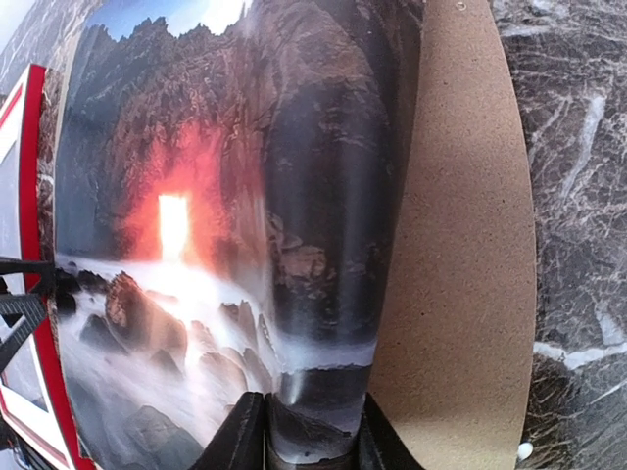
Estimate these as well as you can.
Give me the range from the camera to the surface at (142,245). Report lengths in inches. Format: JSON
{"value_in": 6.5}
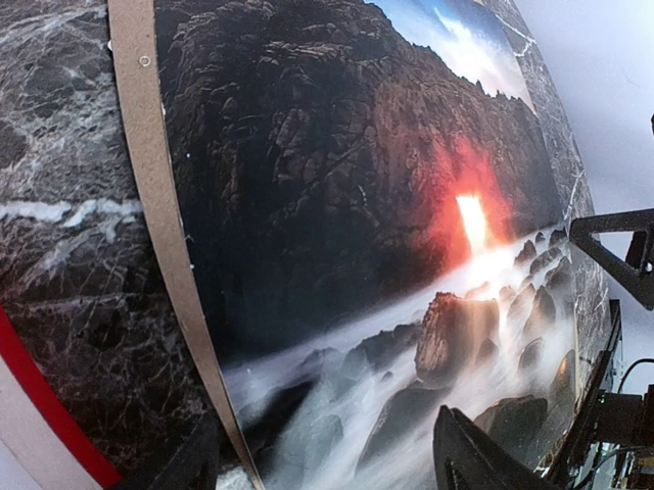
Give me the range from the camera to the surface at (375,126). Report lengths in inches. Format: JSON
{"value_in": 5.8}
